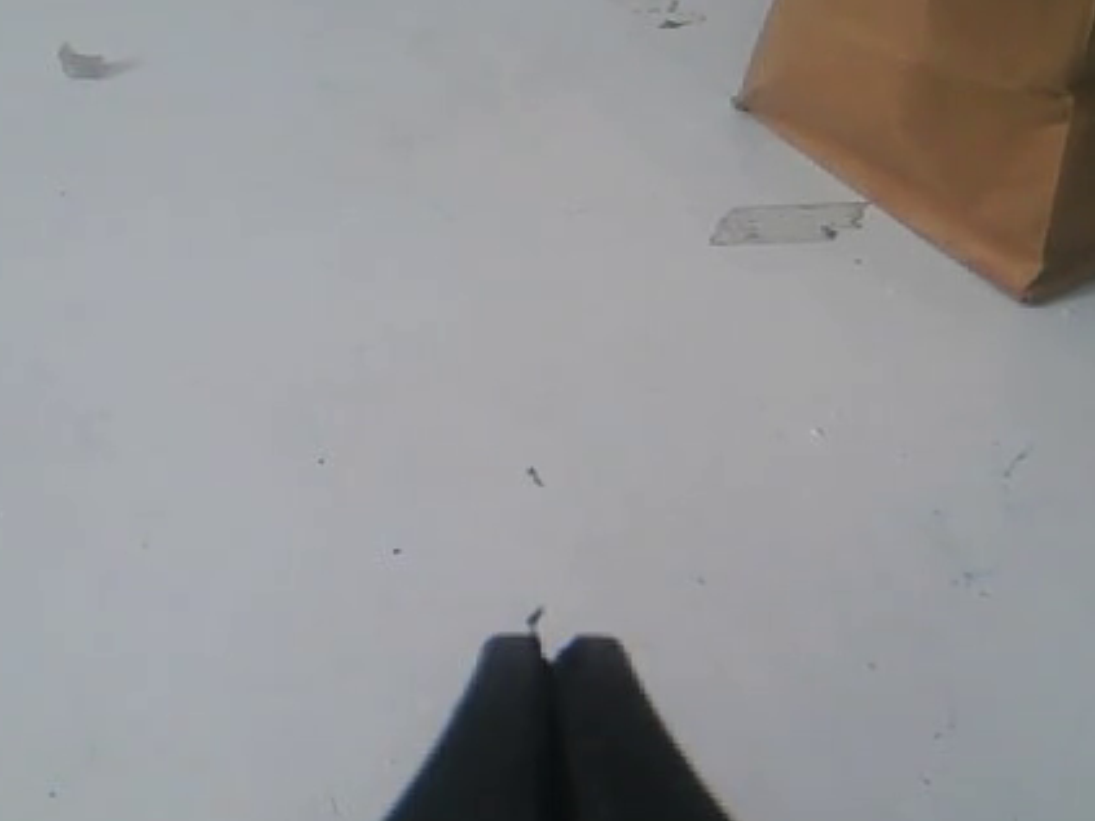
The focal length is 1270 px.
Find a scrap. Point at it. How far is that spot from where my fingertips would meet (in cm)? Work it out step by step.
Where the fingertips would meet: at (556, 728), depth ~ 12.0 cm
Scrap: at (788, 224), depth ~ 40.0 cm
Forward = object depth - fingertip depth = 40.0 - 12.0 = 28.0 cm
Right of the fingertips ~ 7.7 cm
Down from the fingertips ~ -8.4 cm
Straight-line distance = sqrt(forward**2 + right**2 + down**2) = sqrt(28.0**2 + 7.7**2 + (-8.4)**2) = 30.2 cm
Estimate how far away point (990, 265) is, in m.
0.376
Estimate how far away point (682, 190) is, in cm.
41.6
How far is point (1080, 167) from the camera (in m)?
0.340
